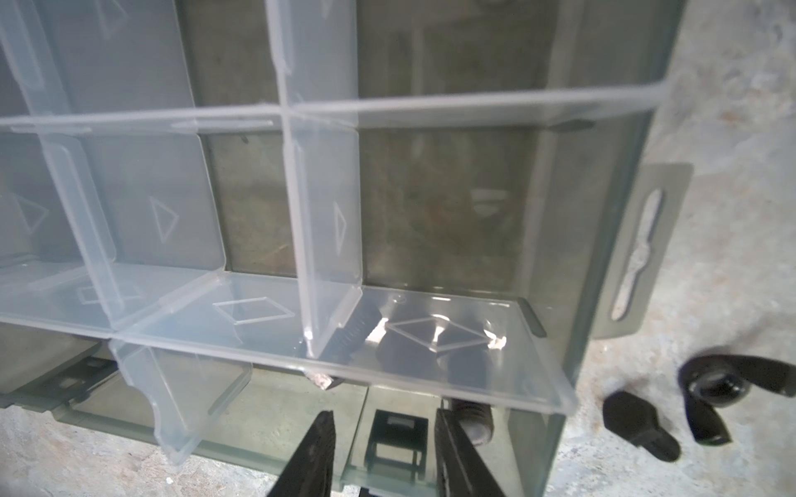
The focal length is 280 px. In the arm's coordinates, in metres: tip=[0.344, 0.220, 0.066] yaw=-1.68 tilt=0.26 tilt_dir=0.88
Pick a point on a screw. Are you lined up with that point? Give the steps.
Screw: at (637, 423)
Spot straight below the gripper: (410, 335)
Offset right in the picture ~ 0.104 m
Offset up in the picture ~ -0.025 m
Picture right, in the arm's axes = (cos(yaw), sin(yaw)) = (cos(-1.68), sin(-1.68)) = (-0.109, -0.994)
Picture up, in the arm's axes = (-sin(yaw), cos(yaw)) = (0.994, -0.109)
Move = offset right * picture right + offset up * picture up = 0.104 * (-0.109, -0.994) + (-0.025) * (0.994, -0.109) = (-0.036, -0.101) m
New position = tip + move = (0.344, 0.220) + (-0.036, -0.101) = (0.308, 0.119) m
Length of the move = sqrt((-0.036)**2 + (-0.101)**2) = 0.107 m
Lined up (within 0.02 m)? 0.107 >= 0.02, so no
